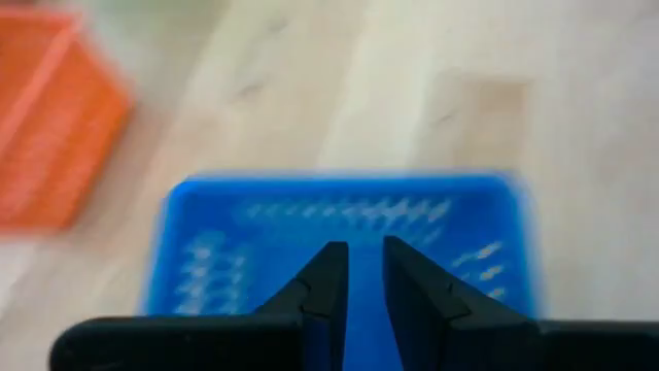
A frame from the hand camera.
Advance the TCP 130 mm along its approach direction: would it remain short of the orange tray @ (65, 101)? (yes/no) No.
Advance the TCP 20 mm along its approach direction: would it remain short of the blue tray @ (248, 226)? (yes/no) Yes.
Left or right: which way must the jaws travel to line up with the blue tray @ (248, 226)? Left.
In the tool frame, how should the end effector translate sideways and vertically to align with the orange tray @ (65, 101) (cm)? 13.6 cm left, 4.1 cm up.
